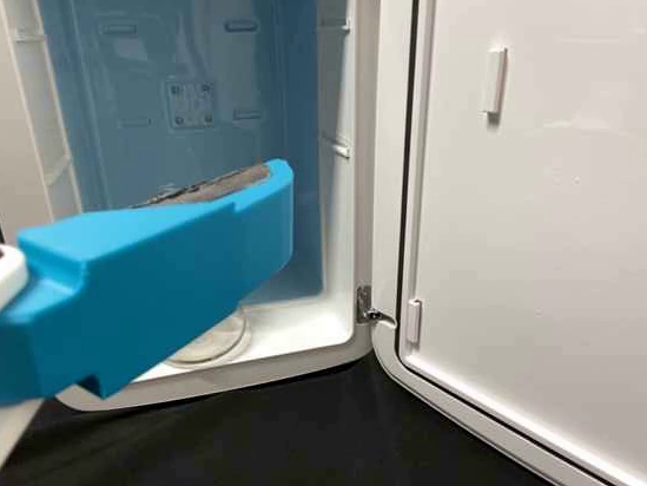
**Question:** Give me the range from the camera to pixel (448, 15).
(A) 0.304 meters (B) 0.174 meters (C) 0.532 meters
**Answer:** A

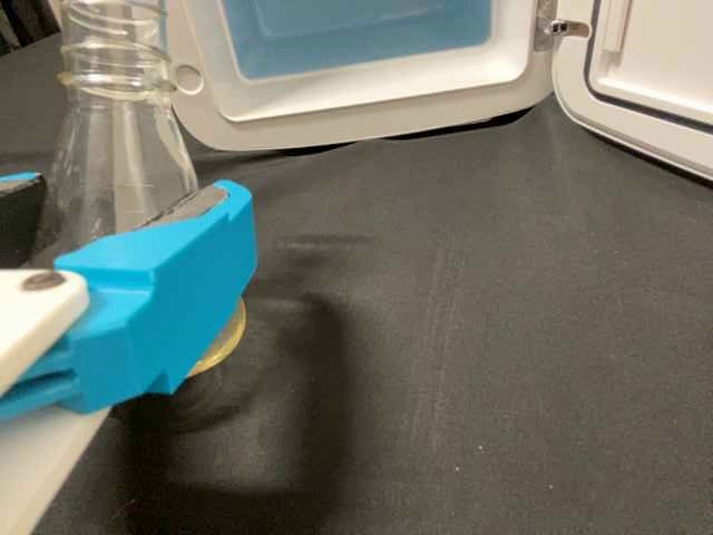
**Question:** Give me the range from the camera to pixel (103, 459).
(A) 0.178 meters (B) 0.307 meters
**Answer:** A

